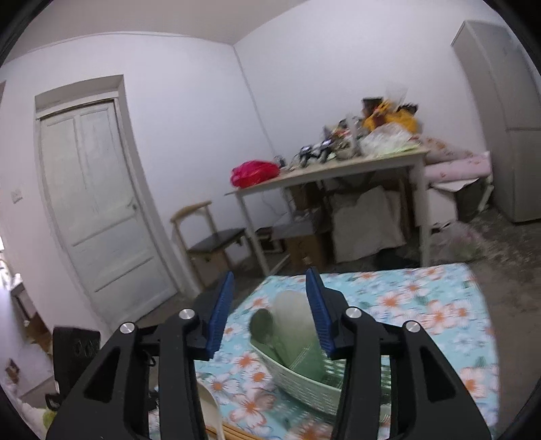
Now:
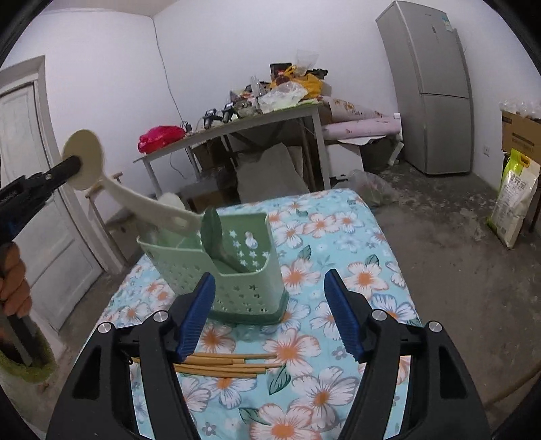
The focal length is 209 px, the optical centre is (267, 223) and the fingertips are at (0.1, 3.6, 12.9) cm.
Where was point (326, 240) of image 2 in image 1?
[443, 338]
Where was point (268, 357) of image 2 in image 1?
out of view
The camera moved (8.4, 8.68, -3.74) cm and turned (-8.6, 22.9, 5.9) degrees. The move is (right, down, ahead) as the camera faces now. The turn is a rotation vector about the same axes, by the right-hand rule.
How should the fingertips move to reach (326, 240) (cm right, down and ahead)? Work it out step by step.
Match in image 1: (443, 338)
Lens distortion: too large to triangulate
Depth ≈ 35.0 cm
Right of the camera ≈ 10.2 cm
Down from the camera ≈ 2.9 cm
From the fingertips = (right, down, depth) − fingertips = (10.2, 2.9, 35.0) − (0.1, 3.6, 12.9) = (10.1, -0.7, 22.1) cm
Would closing now pinch that exact spot? no
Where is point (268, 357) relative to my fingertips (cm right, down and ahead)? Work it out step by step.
Match in image 1: out of view, so can't triangulate
Depth ≈ 21.2 cm
Right of the camera ≈ 0.1 cm
Down from the camera ≈ 15.9 cm
From the fingertips = (right, down, depth) − fingertips = (0.1, 15.9, 21.2) − (0.1, 3.6, 12.9) = (0.0, 12.3, 8.3) cm
Would closing now pinch that exact spot? no
